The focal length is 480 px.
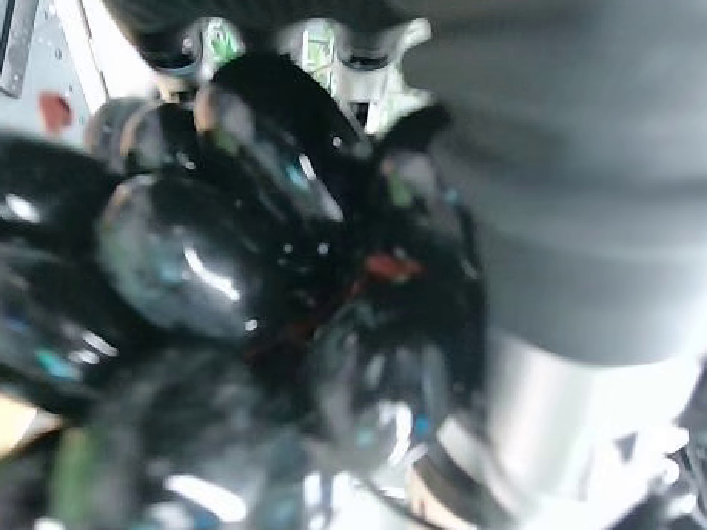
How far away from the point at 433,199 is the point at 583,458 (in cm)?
4.8

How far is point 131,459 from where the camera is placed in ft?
0.206

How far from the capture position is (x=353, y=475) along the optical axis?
0.251 feet

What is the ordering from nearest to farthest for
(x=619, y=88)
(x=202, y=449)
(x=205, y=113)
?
(x=619, y=88)
(x=202, y=449)
(x=205, y=113)

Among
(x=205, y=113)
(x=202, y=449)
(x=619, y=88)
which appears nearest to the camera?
(x=619, y=88)

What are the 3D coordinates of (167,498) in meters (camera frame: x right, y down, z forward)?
(-0.025, 0.032, 0.061)

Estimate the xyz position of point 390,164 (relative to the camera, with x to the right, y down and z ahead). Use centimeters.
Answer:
(0.7, -1.8, 9.2)

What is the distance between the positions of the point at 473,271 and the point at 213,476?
53 mm

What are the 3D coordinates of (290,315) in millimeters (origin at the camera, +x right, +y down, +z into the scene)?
(-12, 9, 88)

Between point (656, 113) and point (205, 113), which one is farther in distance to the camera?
point (205, 113)

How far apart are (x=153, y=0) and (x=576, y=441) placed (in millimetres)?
90

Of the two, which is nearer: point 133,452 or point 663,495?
point 133,452

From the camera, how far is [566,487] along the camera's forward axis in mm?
79

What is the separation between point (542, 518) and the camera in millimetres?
90

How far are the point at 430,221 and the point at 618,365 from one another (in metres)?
0.039

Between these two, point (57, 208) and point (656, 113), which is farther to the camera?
point (57, 208)

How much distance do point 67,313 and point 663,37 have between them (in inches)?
3.20

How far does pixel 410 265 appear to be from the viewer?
8.6cm

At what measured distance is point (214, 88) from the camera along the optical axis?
0.098m

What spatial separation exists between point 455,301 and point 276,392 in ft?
0.111

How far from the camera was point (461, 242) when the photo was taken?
0.085m

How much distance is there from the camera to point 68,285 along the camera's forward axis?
77mm

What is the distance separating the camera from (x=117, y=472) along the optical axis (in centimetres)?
6.2
